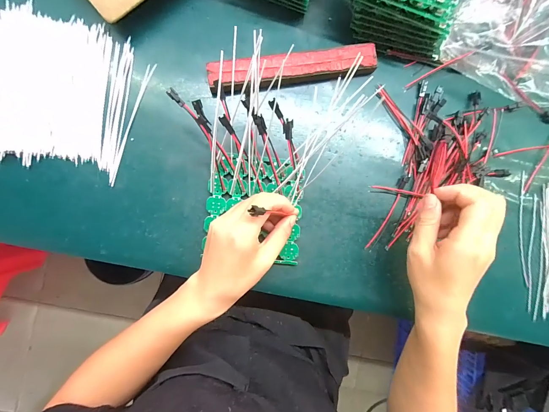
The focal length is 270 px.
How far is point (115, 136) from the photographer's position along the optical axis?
30.6cm

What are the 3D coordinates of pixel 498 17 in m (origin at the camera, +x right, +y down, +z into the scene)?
(0.234, -0.197, 0.281)

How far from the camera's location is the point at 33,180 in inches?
11.68

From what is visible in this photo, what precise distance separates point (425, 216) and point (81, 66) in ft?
1.312

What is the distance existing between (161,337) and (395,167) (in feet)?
1.066

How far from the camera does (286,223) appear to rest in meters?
0.285

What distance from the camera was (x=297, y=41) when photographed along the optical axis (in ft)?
1.084

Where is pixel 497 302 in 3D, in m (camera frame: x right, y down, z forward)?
(0.270, 0.117, 0.327)

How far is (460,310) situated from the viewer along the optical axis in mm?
254

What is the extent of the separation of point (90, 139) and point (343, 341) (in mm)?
502

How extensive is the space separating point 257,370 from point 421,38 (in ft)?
1.412

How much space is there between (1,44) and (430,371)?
573 millimetres

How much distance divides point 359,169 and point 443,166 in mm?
96

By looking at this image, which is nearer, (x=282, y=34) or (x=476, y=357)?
(x=282, y=34)

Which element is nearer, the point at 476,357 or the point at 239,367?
the point at 239,367

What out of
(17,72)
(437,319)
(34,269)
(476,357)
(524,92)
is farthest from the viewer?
(34,269)

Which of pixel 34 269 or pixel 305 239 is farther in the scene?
pixel 34 269

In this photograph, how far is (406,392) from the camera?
310mm

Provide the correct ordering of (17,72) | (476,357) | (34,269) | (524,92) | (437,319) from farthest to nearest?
(34,269), (476,357), (524,92), (17,72), (437,319)

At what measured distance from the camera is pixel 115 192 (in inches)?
11.97

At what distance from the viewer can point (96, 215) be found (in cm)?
30.2

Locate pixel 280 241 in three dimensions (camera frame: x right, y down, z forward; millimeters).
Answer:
(6, 36, 279)

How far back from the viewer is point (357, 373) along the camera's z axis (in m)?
1.013
